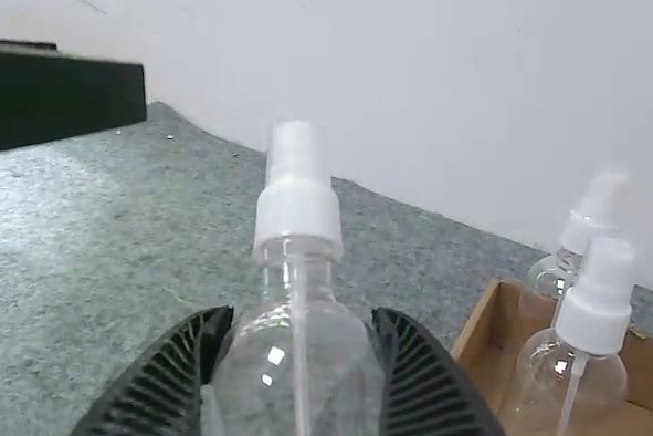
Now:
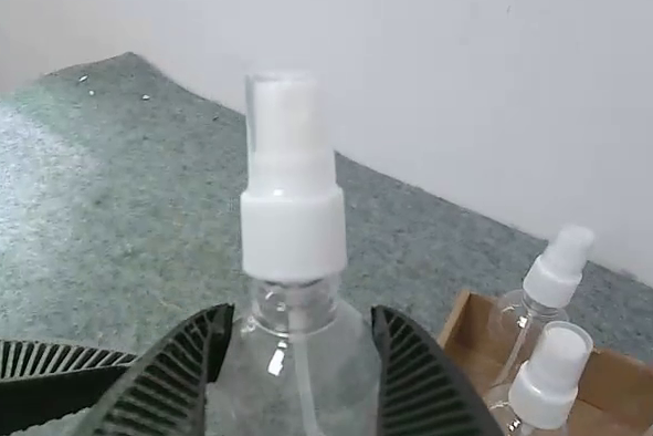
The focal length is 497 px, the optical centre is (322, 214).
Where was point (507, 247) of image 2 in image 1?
[533, 265]
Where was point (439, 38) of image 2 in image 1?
[455, 62]
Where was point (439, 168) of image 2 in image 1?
[458, 192]
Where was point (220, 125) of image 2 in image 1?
[240, 160]
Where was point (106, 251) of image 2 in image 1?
[123, 255]
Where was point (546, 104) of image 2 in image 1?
[563, 117]
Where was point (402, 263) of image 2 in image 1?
[425, 275]
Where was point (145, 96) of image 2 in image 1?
[169, 136]
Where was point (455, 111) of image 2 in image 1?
[473, 132]
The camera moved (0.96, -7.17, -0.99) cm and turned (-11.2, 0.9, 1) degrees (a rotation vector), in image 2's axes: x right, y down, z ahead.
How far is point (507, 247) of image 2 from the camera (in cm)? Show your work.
In image 1: (533, 265)
Lens distortion: small
Without the rotation = (533, 265) rotated by (11.2, -0.9, -1) degrees = (524, 164)
Shift in y = 164 - 247 = -83 px
Pixels from centre = 164 - 214 = -50 px
Depth = (focal length · move down - pixels from centre · move ahead) / shift = (497 · (-7.17) - (-50) · (-0.99)) / (-83) = (-3563.49 - 49.5) / (-83) = -3612.99 / (-83) = 43.5 cm
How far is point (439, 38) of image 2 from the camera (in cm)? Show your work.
In image 1: (455, 62)
Lens distortion: small
Without the rotation = (455, 62) rotated by (11.2, -0.9, -1) degrees = (454, -54)
Shift in y = -54 - 38 = -92 px
Pixels from centre = -54 - 214 = -268 px
Depth = (focal length · move down - pixels from centre · move ahead) / shift = (497 · (-7.17) - (-268) · (-0.99)) / (-92) = (-3563.49 - 265.32) / (-92) = -3828.81 / (-92) = 41.6 cm
